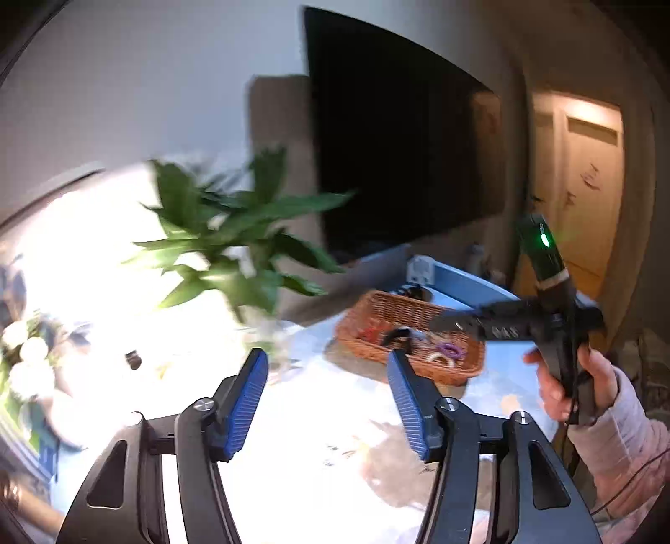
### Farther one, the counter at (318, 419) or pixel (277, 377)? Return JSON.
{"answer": "pixel (277, 377)"}

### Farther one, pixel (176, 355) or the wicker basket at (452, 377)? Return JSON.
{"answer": "pixel (176, 355)"}

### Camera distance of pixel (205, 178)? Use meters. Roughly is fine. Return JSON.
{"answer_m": 0.40}

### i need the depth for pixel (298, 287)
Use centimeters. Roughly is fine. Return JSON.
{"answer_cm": 42}

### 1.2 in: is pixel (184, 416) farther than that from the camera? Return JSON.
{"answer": true}

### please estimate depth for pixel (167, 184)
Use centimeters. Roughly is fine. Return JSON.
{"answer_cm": 23}

